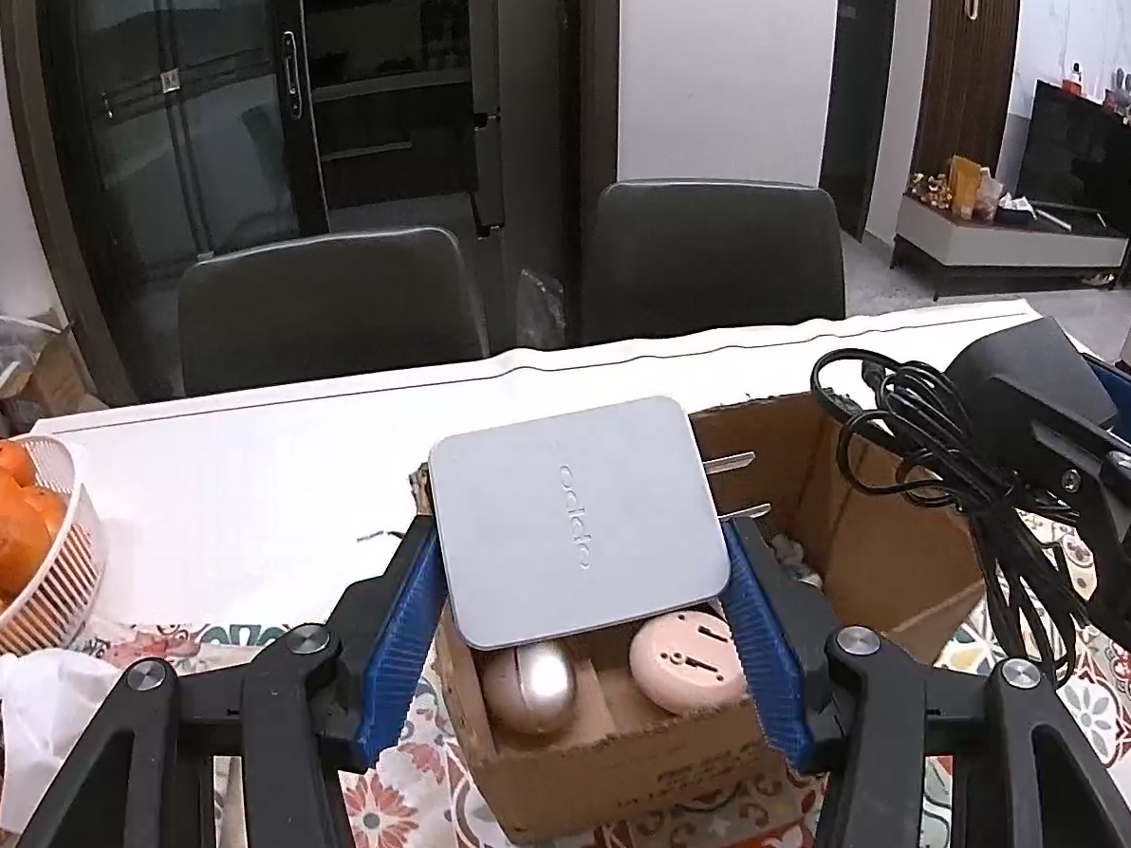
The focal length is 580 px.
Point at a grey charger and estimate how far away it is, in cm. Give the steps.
Location: (580, 520)
Edge pixels: (440, 549), (710, 496)
Size in pixels = sqrt((710 - 440)^2 + (549 - 496)^2) = 275 px
Real size ≈ 5.2 cm
Distance from the camera = focal length * real size / size in pixels = 580 * 5.2 / 275 = 11.0 cm
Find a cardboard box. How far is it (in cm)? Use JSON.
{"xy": [637, 771], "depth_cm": 17.8}
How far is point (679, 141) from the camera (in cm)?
132.6
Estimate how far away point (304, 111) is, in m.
1.16
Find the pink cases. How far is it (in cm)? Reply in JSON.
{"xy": [689, 662], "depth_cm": 28.4}
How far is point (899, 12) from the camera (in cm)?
208.9
